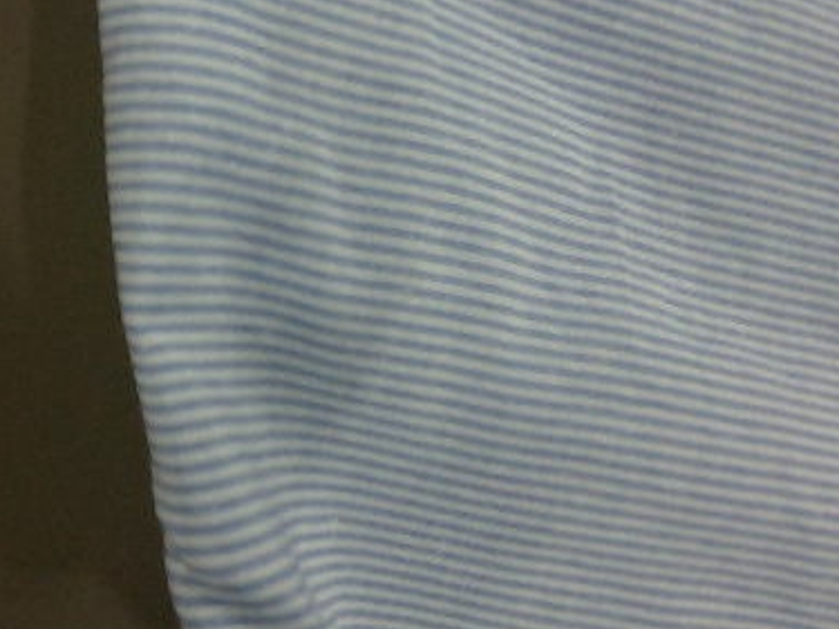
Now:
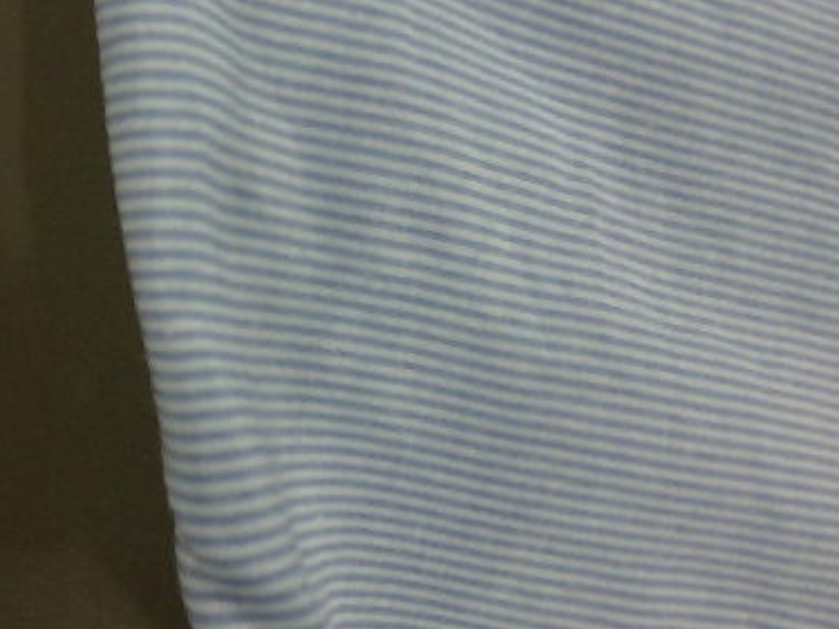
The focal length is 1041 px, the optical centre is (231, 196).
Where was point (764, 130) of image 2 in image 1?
[789, 138]
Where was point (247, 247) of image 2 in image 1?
[265, 257]
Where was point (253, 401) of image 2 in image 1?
[272, 415]
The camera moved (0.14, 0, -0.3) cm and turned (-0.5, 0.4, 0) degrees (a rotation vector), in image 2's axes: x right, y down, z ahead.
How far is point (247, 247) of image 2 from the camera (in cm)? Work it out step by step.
Same point in image 1: (265, 257)
Lens distortion: small
Without the rotation = (265, 257) rotated by (0.5, -0.4, 0) degrees = (258, 248)
Parallax in x = 258 − 247 = 11 px
Pixels from centre = 258 − 231 = 27 px
Depth = (focal length × move right − pixels from centre × move ahead) / parallax = (1041 × 0.14 − 27 × (-0.3)) / 11 = (145.74 − (-8.1)) / 11 = 153.84 / 11 = 14.0 cm
